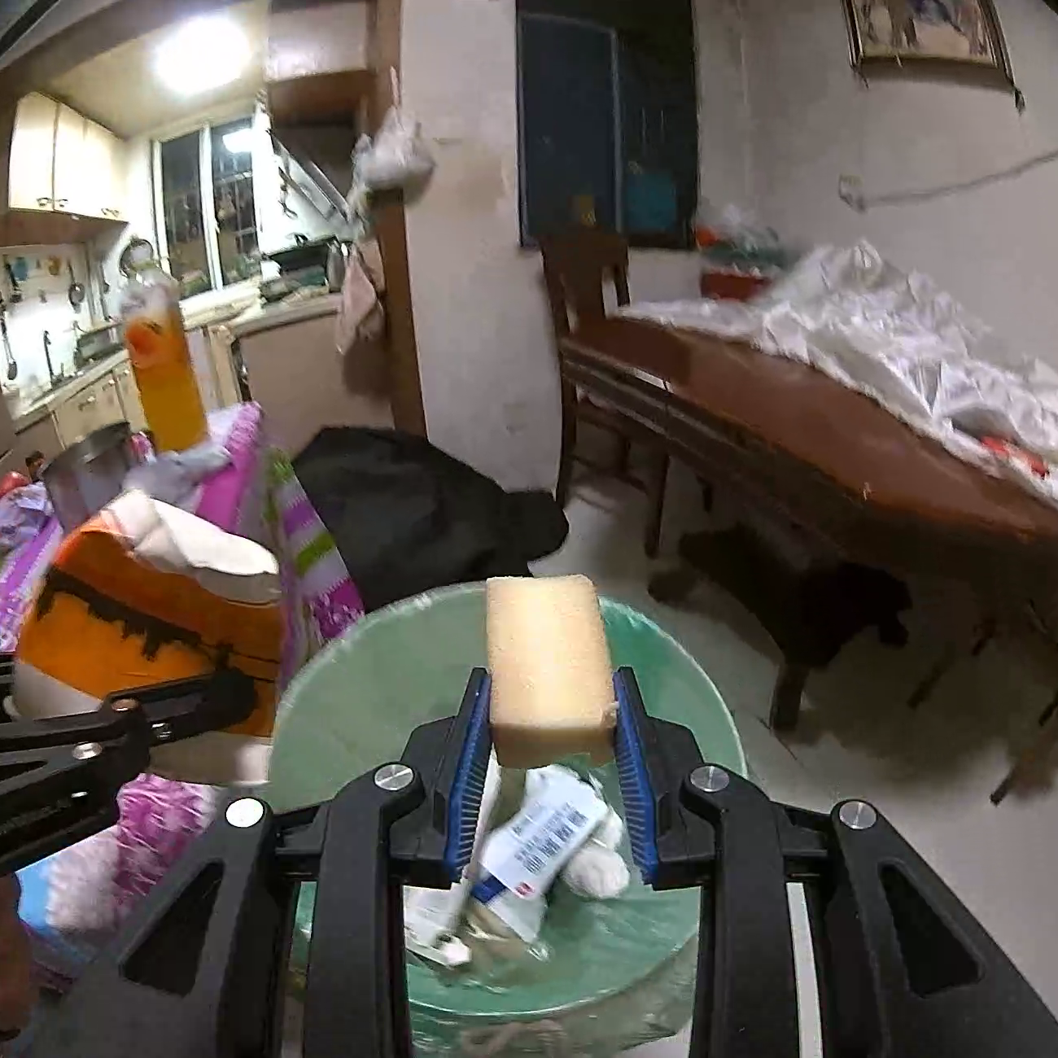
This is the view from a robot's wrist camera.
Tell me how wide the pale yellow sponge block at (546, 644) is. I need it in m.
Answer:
It's about 0.031 metres across.
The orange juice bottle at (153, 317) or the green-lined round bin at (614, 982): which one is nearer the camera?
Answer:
The green-lined round bin.
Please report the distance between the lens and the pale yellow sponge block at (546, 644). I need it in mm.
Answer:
Estimated at 131 millimetres.
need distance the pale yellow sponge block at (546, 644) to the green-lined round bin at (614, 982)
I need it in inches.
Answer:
Looks like 5.6 inches.
